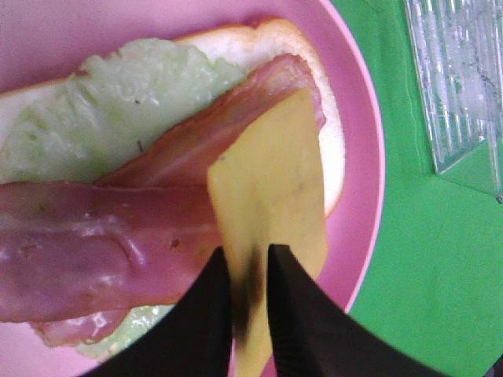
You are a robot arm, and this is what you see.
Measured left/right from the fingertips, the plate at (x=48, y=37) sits 7cm left.
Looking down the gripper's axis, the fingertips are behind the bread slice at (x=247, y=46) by 6cm.
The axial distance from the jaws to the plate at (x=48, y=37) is 4cm.
